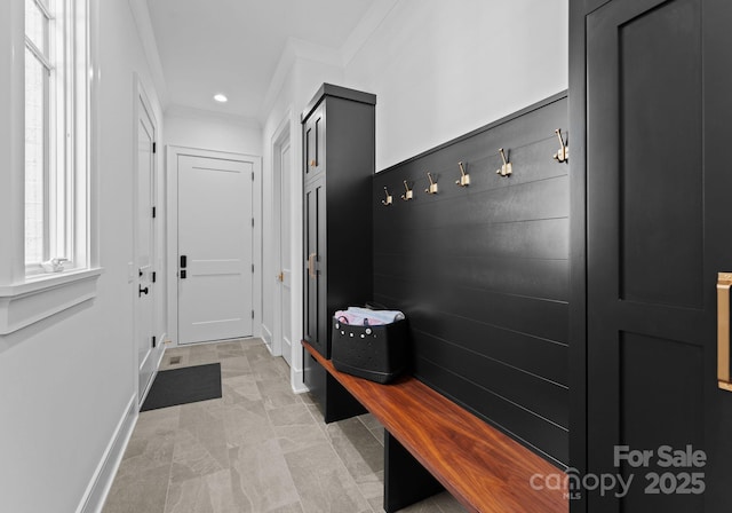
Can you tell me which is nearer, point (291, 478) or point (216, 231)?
point (291, 478)

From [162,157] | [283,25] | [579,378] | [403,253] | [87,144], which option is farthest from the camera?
[162,157]

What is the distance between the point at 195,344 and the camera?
4.21m

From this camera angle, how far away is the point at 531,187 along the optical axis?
50.4 inches

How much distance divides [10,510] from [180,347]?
3.48m

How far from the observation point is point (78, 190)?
4.96 ft

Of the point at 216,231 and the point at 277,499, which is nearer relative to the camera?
the point at 277,499

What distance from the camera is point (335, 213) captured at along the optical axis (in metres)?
2.42

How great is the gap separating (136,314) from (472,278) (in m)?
2.35

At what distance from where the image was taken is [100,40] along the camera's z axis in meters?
1.68

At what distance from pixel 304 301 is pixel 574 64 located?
2423mm

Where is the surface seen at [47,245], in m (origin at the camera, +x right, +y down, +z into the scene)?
(-1.23, -0.04, 1.32)

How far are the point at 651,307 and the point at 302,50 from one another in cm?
308

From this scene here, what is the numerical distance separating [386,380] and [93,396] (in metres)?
1.41

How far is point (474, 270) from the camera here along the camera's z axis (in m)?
1.56

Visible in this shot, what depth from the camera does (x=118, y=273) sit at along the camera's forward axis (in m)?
2.04

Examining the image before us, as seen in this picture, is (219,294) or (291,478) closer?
(291,478)

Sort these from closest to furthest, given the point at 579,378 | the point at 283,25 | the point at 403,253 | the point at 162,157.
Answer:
the point at 579,378 → the point at 403,253 → the point at 283,25 → the point at 162,157

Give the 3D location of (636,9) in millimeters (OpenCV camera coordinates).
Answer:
(542, -494, 684)

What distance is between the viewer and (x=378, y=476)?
5.89 feet

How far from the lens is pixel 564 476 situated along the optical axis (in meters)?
1.12

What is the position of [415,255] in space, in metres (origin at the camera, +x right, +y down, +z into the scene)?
(0.29, 0.00, 1.99)

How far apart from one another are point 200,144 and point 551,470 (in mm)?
4593
